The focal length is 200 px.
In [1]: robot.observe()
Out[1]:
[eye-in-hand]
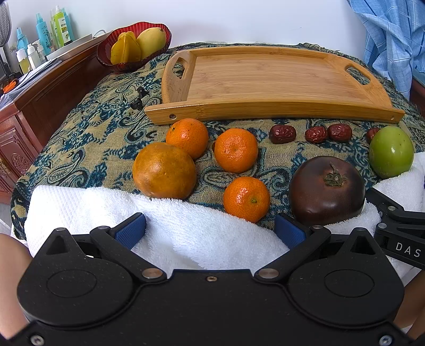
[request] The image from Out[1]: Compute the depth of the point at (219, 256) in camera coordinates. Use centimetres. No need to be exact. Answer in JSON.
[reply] {"value_cm": 11}
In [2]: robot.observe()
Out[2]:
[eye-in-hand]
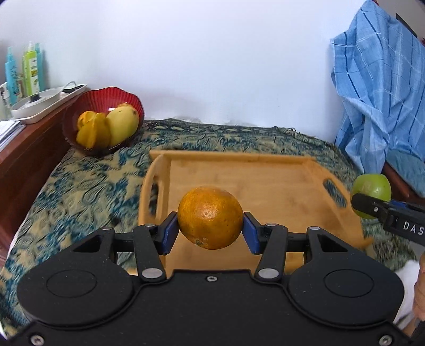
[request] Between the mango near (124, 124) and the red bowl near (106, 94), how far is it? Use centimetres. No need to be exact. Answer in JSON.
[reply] {"value_cm": 17}
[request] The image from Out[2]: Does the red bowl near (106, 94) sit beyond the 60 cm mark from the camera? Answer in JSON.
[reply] {"value": false}
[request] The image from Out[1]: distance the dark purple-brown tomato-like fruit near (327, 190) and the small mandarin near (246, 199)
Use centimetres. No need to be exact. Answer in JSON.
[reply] {"value_cm": 6}
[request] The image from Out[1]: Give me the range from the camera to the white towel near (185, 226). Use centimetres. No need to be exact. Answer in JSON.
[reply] {"value_cm": 13}
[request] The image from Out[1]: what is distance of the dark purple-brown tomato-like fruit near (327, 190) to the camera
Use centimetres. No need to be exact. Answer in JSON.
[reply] {"value_cm": 12}
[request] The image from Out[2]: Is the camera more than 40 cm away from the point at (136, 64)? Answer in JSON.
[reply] {"value": true}
